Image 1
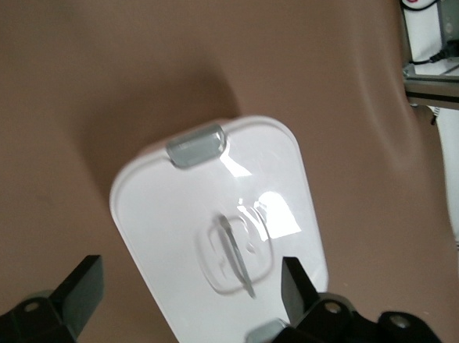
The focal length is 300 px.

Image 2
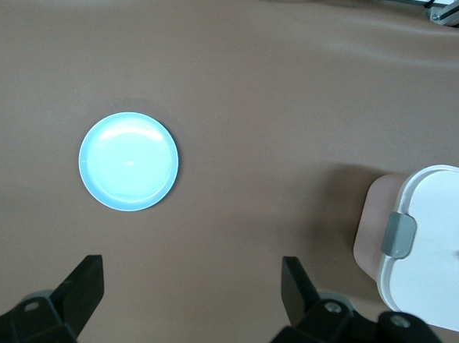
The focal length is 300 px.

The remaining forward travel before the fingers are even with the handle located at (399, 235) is 0.266 m.
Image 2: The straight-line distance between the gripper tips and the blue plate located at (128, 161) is 0.440 m.
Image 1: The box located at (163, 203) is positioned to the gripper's left.
